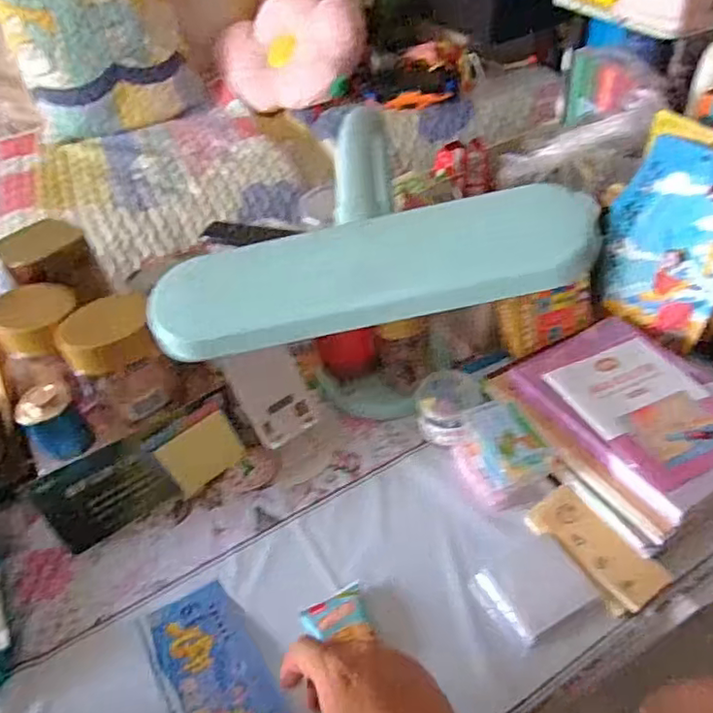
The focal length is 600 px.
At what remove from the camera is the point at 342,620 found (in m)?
0.52

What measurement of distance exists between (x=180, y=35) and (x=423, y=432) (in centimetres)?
137.4

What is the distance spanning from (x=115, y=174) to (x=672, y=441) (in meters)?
1.26

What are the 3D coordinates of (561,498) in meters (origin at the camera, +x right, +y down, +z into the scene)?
(0.204, 0.141, 0.574)

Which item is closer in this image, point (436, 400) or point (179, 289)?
point (179, 289)

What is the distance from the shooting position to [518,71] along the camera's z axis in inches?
57.93

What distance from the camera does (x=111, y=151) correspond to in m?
1.46

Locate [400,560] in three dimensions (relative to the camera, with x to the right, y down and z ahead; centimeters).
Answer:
(4.4, 19.9, 57.2)

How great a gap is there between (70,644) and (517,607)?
407mm

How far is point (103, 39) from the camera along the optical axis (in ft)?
4.75

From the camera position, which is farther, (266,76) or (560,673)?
(266,76)

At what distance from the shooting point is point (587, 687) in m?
0.46

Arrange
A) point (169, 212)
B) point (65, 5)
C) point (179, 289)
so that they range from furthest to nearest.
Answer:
point (65, 5) → point (169, 212) → point (179, 289)

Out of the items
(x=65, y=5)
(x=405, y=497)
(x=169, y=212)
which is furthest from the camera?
(x=65, y=5)

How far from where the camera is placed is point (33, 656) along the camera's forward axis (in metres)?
0.55

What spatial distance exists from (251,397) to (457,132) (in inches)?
43.45

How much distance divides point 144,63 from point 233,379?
4.024ft

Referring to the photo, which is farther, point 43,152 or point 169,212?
point 43,152

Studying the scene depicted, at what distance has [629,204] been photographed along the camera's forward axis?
2.262ft

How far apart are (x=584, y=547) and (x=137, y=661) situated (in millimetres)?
409

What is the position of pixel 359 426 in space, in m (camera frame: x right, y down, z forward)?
(0.006, 0.082, 0.690)

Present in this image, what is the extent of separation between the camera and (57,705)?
0.52 metres

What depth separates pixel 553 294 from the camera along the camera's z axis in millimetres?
693
